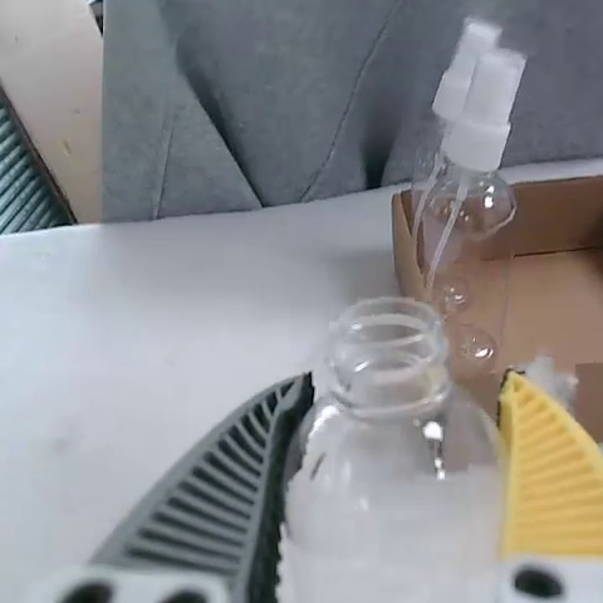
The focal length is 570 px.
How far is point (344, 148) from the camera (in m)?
0.415
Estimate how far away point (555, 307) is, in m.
0.325
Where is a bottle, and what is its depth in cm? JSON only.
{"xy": [395, 467], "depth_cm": 9.3}
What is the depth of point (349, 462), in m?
0.093
